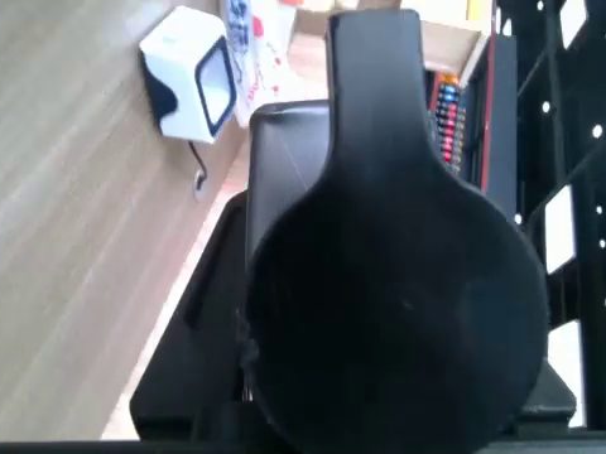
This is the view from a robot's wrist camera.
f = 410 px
Give the depth of the surface at [121, 304] relative to the camera. Answer in centimeters. No need to be exact.

50

the depth at the surface at [118, 275]? Answer in centimeters. No need to be exact.

47

What's the range from the camera to the surface at [191, 116]? Answer in centimeters. No need to be exact.

44

